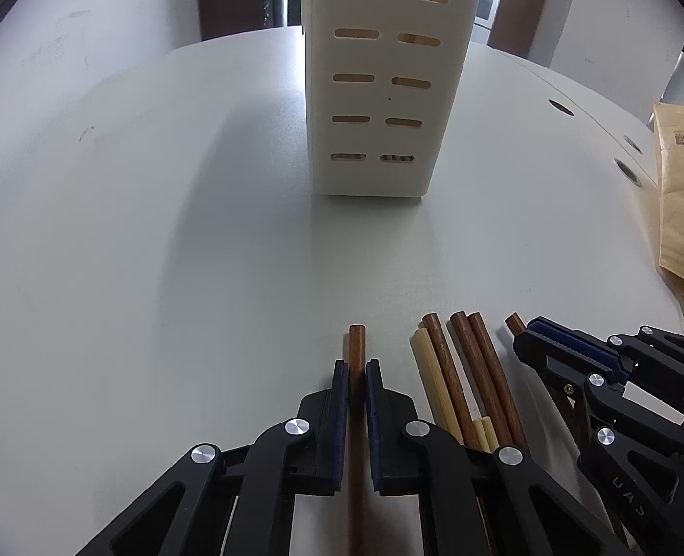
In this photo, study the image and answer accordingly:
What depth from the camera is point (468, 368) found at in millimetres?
127

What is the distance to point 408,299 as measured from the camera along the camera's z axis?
14.6cm

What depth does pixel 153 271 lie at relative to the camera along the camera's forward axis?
149mm

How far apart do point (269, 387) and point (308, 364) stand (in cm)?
2.0

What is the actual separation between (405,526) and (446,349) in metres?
0.080

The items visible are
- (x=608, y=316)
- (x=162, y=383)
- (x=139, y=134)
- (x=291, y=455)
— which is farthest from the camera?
(x=139, y=134)

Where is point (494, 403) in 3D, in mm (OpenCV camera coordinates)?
(68, 56, 113)

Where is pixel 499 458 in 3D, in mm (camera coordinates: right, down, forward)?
(40, 45, 58)

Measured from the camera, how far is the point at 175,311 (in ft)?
0.447

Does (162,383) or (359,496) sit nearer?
(359,496)

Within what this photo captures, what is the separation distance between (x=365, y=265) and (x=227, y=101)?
26.5cm

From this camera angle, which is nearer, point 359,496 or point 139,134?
point 359,496

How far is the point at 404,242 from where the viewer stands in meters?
0.167

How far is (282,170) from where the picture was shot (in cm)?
20.0

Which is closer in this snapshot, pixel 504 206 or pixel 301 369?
pixel 301 369

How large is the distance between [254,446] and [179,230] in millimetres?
147

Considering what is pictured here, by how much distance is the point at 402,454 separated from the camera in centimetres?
6.9

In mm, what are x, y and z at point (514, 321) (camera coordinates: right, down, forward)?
(88, 21, 134)

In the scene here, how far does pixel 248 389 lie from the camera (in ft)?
0.385

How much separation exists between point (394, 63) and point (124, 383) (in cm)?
19.7

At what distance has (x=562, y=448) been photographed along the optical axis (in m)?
0.101

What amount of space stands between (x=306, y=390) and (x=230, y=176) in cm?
15.7

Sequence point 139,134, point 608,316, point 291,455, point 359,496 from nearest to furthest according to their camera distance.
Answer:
point 291,455 < point 359,496 < point 608,316 < point 139,134
